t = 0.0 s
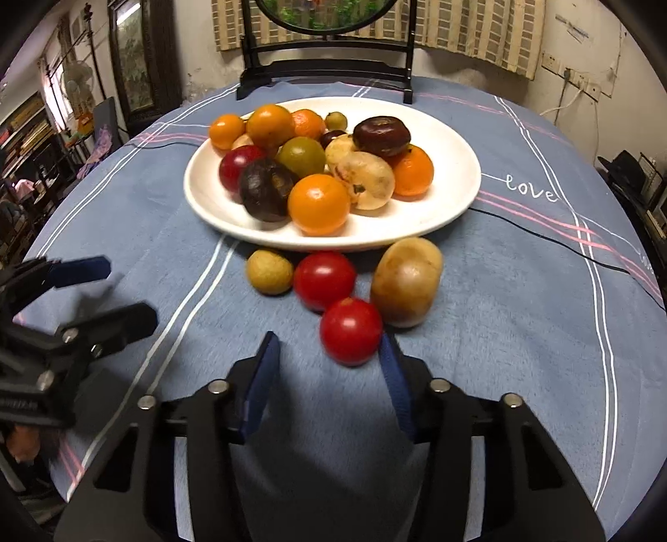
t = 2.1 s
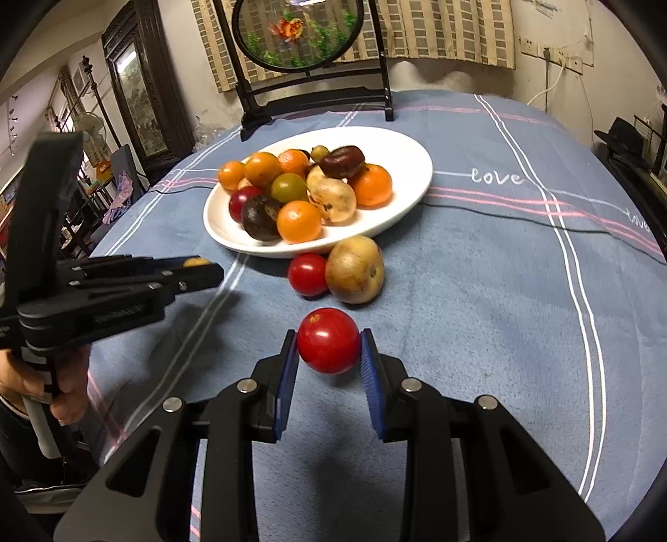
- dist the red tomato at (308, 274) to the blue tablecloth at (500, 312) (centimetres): 13.8
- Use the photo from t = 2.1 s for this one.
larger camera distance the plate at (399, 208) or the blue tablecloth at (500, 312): plate
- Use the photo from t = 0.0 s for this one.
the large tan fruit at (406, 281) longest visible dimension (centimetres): 4.4
